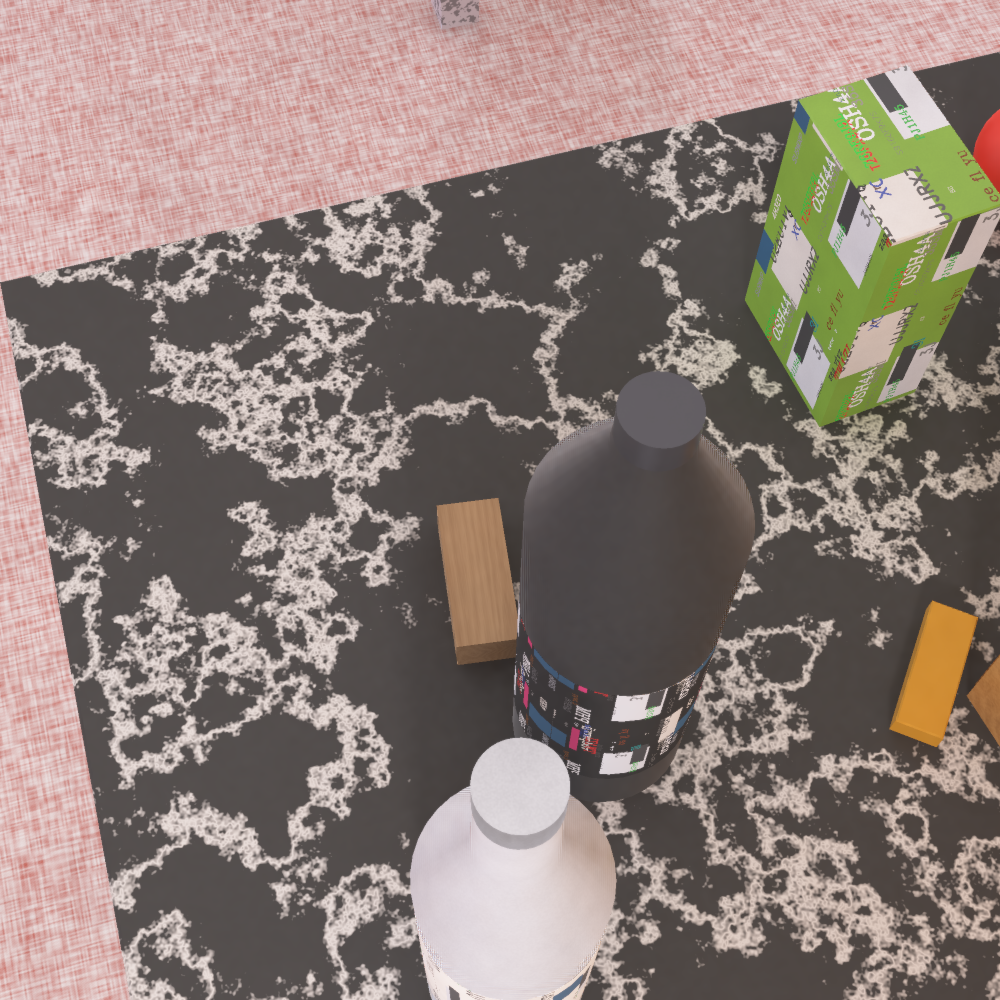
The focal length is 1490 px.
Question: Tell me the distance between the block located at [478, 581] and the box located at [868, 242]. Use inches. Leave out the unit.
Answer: 10.2

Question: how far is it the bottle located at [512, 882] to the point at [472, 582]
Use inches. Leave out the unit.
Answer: 11.9

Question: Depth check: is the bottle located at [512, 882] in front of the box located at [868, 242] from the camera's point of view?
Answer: yes

